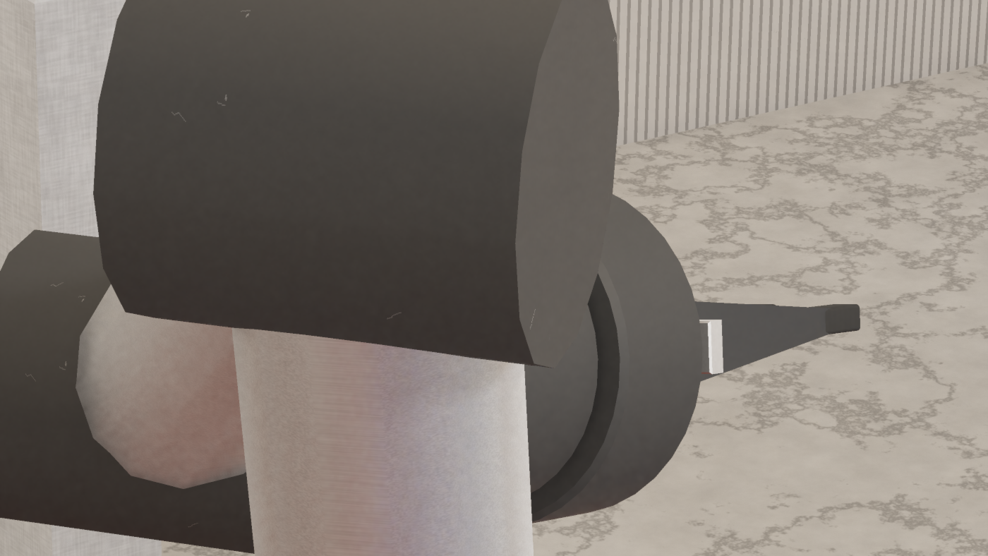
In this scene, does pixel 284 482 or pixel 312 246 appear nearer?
pixel 312 246

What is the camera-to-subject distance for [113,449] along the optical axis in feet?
2.56

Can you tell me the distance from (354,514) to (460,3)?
0.300 ft

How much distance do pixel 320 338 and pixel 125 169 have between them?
0.04 meters

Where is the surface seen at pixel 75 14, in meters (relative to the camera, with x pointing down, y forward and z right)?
(-0.200, 2.860, -0.317)

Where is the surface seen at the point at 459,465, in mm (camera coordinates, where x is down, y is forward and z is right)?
(31, 624, -6)

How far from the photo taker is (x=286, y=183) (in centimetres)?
58.5

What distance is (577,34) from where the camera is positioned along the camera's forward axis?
0.60 metres

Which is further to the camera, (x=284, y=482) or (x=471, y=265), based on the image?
(x=284, y=482)

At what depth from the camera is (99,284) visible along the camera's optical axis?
79.3 centimetres

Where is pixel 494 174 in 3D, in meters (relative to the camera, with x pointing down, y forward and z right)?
(-0.016, 0.576, 0.000)

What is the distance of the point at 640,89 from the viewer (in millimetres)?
4834

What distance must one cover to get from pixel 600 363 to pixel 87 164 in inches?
80.92

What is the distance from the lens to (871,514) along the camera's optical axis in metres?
3.83

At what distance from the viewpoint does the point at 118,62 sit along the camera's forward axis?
59.3 centimetres

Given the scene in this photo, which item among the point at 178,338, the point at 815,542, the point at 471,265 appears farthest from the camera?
the point at 815,542

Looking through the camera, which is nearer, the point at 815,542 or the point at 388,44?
the point at 388,44

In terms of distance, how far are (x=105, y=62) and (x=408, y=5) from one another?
232.1cm

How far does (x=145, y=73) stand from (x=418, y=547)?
0.313ft

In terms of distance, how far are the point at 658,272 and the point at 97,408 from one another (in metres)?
0.18

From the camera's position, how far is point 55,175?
9.499 ft

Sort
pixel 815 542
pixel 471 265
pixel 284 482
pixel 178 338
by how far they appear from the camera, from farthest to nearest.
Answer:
pixel 815 542 > pixel 178 338 > pixel 284 482 > pixel 471 265

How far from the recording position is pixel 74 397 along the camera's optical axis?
0.78 meters
